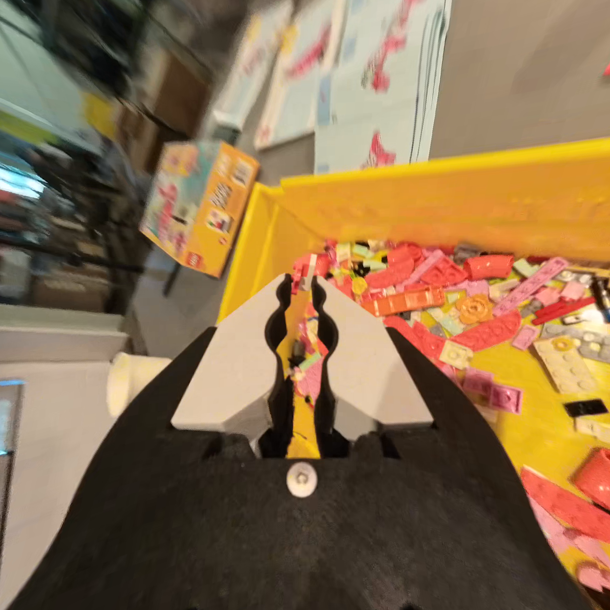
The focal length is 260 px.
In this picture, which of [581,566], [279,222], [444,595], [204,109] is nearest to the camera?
[444,595]

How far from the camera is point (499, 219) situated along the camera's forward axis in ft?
0.480

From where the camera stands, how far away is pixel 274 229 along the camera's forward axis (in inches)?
9.74

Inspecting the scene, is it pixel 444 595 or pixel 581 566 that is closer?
pixel 444 595

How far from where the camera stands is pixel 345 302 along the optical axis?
111 mm

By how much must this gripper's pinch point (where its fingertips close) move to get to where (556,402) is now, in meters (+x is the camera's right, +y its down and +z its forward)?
(0.155, 0.075, 0.006)

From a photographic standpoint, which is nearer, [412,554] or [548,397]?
[412,554]

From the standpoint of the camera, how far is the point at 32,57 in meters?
4.349

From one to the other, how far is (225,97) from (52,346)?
3.308m

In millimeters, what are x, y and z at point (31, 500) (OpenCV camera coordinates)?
(-1964, 1403, 1836)

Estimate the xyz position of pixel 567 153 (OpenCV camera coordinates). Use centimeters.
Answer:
(9.8, -5.7, 9.6)

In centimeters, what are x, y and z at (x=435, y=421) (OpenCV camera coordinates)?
(3.3, 3.0, 6.5)

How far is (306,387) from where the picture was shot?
10.95 inches

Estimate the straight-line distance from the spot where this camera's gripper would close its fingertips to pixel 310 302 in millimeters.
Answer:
144

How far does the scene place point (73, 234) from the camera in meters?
3.567

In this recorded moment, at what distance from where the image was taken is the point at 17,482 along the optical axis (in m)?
1.878

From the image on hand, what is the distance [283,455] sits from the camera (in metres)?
0.260

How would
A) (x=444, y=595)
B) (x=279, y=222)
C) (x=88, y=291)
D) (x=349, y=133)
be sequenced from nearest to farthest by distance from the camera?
(x=444, y=595) < (x=279, y=222) < (x=349, y=133) < (x=88, y=291)

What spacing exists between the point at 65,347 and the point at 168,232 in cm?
323.6

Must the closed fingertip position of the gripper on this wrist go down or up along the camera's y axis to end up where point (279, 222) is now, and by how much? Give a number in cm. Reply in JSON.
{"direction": "up", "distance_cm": 6.5}

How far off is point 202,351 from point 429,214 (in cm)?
16.1

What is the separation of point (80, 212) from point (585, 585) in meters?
4.671

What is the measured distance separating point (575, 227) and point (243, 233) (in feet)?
0.720

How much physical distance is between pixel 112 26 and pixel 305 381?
24.081 feet

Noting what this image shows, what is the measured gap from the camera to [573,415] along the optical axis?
0.495ft

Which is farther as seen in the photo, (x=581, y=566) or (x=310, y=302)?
(x=310, y=302)

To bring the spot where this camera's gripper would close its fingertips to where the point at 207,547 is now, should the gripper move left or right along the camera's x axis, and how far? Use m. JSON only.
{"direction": "left", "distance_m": 0.016}
